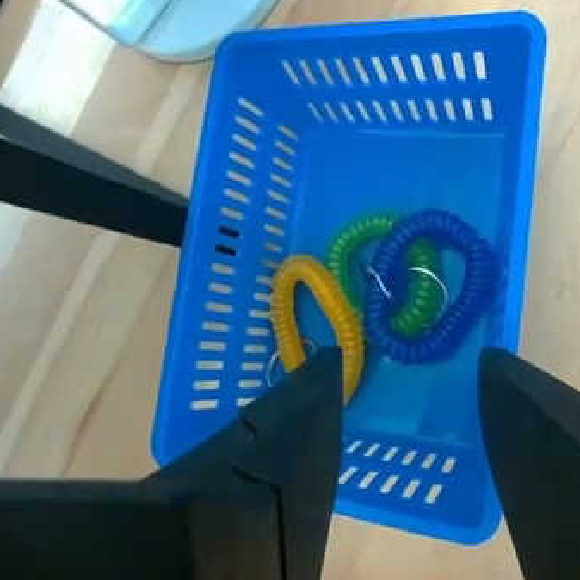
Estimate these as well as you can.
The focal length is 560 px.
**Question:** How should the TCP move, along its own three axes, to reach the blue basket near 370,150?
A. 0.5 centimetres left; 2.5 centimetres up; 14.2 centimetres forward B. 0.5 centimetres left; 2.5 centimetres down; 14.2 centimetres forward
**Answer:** A

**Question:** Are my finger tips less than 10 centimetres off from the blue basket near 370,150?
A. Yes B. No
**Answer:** B

